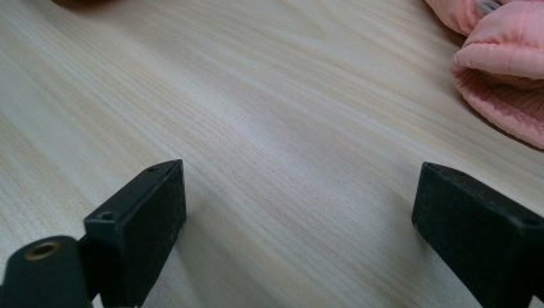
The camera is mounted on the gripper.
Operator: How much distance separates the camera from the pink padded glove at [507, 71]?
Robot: 10 cm
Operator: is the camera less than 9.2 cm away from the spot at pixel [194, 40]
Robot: Nope
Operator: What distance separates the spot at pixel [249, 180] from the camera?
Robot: 11 cm
